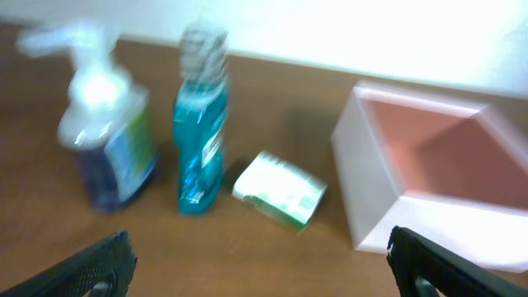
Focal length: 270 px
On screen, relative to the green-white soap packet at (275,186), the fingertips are lower.
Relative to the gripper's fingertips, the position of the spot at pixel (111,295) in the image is lower.
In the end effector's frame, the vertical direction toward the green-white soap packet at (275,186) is down.
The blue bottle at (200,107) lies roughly 13.1 cm from the fingertips.
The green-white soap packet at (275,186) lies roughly 19.6 cm from the fingertips.
